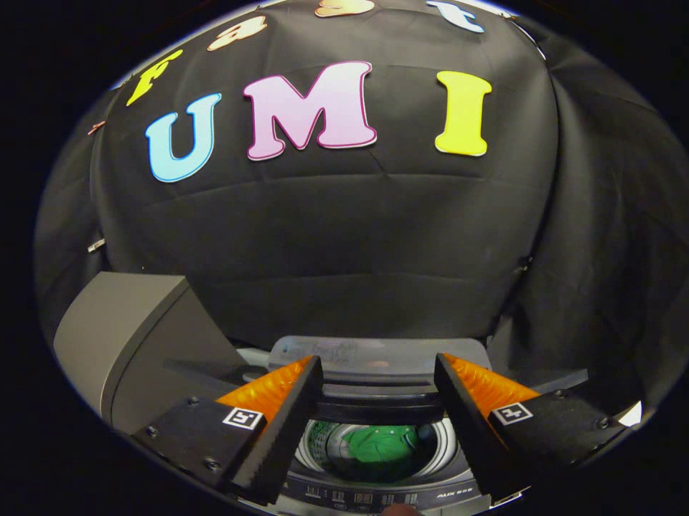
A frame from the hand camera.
Q: How much is the distance from the matt black wall at (372,236) to the spot at (558,329)? [cm] Return JSON.
A: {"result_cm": 72.1}
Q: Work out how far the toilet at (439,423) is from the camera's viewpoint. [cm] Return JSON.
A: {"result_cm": null}
Q: Tell me how far it is between the spot at (489,307) and the spot at (415,101). [cm] Return JSON.
A: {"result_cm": 78.4}
